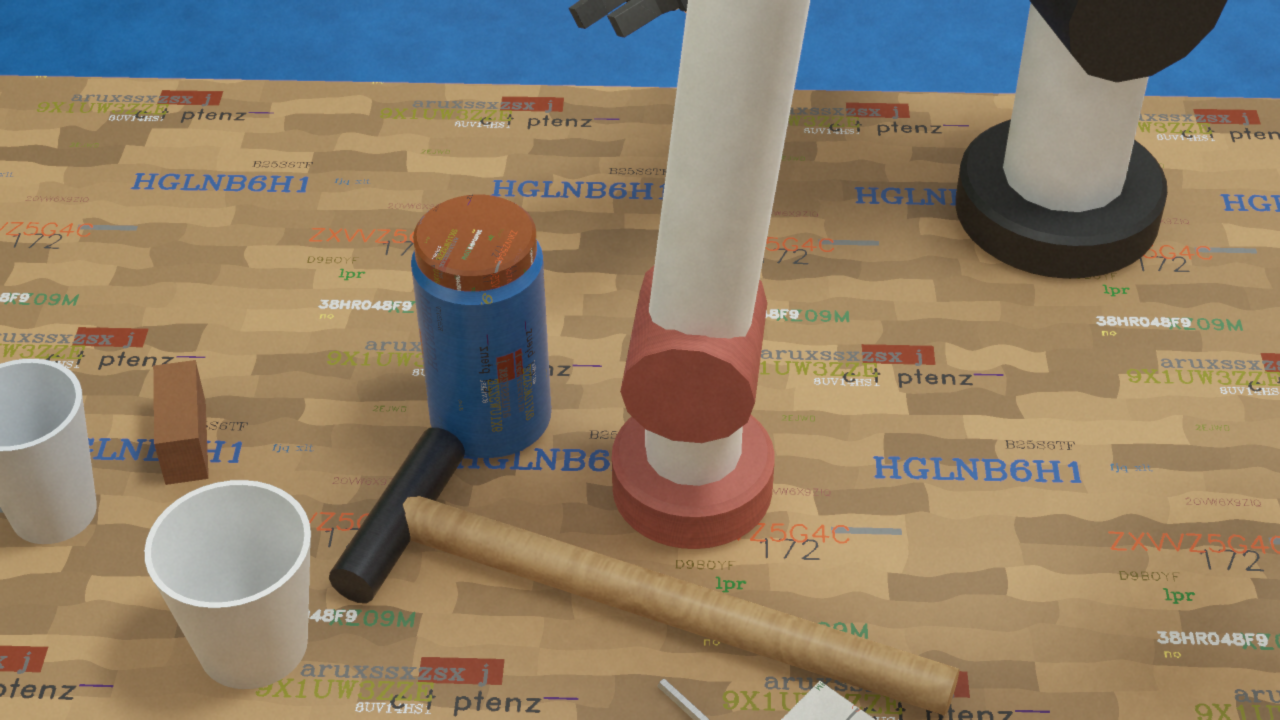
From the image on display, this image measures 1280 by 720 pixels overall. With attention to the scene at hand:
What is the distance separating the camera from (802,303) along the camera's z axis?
3.875 ft

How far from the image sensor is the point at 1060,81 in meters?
1.126

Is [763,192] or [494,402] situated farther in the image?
[494,402]

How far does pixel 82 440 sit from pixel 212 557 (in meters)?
0.101

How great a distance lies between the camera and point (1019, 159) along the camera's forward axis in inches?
46.70

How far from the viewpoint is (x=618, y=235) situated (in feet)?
4.026

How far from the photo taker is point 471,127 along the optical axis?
4.289 feet

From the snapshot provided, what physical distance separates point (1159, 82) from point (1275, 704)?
6.206 feet

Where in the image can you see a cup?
(231,564)

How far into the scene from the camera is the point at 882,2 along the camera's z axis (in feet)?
9.404

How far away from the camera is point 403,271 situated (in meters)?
1.204

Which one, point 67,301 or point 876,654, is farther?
point 67,301

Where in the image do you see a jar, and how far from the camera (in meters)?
[483, 323], 1.008 meters

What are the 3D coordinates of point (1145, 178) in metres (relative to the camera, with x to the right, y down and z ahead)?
(0.322, -0.116, 1.210)

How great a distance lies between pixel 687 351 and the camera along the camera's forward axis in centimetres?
94.2

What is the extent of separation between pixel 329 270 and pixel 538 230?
0.136m

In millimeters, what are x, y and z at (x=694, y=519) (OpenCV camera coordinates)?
(29, 86, 1020)

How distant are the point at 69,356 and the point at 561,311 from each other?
0.300 m

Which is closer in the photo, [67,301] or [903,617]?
[903,617]
